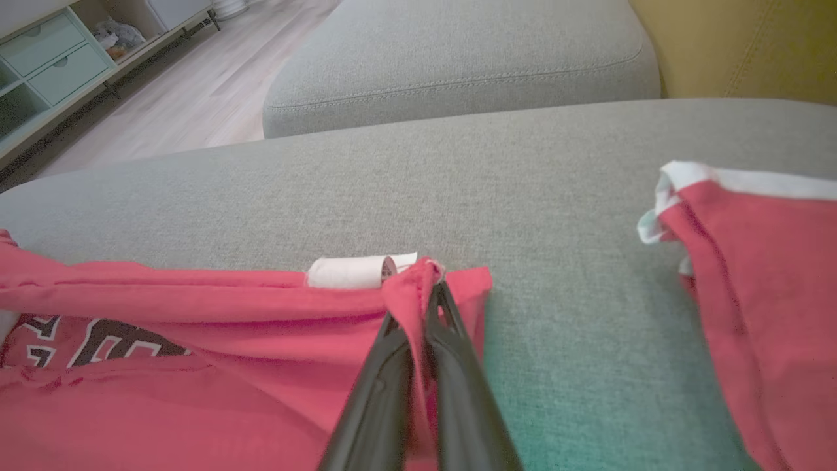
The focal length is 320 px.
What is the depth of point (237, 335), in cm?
14.2
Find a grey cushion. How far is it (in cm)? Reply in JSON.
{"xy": [405, 59], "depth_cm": 41.0}
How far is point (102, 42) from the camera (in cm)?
173.6
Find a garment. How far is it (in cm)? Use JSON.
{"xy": [751, 220], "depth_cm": 9.9}
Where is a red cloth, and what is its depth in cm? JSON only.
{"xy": [233, 406], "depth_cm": 13.2}
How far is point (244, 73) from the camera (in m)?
1.582
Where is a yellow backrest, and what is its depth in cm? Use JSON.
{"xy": [742, 48], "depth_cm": 28.1}
